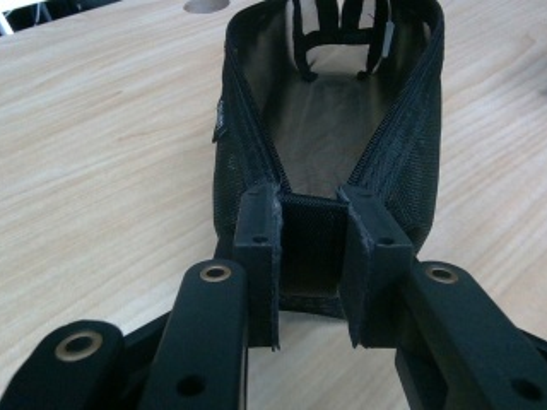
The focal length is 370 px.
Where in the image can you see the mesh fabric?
(311, 251)

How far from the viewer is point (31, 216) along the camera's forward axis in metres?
0.20

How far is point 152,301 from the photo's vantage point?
6.41 inches

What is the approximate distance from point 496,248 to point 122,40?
351 millimetres

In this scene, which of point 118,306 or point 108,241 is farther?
point 108,241

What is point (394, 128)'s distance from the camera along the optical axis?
4.77 inches

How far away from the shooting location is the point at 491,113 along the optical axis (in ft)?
0.79

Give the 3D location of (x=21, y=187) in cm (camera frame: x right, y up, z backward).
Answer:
(-15.0, 1.1, -21.8)

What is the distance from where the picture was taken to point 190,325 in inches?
2.36

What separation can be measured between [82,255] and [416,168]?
0.517 ft

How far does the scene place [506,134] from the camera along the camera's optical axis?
225 mm

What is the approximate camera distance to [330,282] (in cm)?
9.6

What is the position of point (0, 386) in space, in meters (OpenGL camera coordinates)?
(-0.106, -0.071, -0.142)

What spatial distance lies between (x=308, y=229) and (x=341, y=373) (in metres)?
0.07

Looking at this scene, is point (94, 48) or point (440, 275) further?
point (94, 48)

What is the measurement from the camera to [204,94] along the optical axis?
0.900 feet

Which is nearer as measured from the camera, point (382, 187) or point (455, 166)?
point (382, 187)

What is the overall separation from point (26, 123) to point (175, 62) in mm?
123
